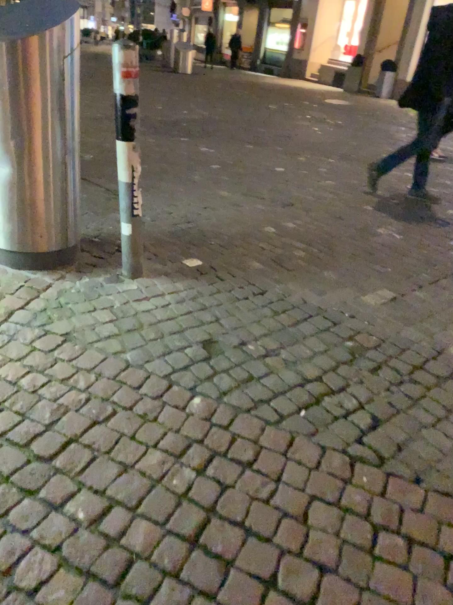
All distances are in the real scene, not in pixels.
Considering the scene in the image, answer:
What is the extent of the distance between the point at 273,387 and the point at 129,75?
151 centimetres

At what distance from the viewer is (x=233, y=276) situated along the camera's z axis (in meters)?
2.88

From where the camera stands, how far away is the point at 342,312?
262 centimetres

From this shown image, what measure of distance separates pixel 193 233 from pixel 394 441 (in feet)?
6.69

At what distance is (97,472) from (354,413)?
38.4 inches

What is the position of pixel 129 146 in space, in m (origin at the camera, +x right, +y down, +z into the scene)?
(-0.46, -0.71, 2.37)

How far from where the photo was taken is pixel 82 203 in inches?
148

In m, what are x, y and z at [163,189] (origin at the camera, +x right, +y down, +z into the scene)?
(-0.54, -0.92, 4.28)

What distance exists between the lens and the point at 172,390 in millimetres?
1922

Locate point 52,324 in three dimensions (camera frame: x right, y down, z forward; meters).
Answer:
(-0.78, 0.12, 2.23)

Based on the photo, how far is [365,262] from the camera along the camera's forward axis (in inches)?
127

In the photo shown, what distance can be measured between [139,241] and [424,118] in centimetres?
274

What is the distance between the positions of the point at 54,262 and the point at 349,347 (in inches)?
64.0

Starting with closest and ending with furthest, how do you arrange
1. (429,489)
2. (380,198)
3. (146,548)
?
(146,548), (429,489), (380,198)

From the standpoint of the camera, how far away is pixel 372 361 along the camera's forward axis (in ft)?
7.38

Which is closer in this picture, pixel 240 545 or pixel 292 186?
pixel 240 545

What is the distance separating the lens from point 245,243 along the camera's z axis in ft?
11.0

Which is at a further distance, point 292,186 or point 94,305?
point 292,186

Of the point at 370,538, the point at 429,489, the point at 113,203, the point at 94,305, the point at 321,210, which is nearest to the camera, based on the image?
the point at 370,538

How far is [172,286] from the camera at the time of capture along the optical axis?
8.81ft

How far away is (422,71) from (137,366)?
3572 millimetres

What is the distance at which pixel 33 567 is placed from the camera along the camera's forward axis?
126cm
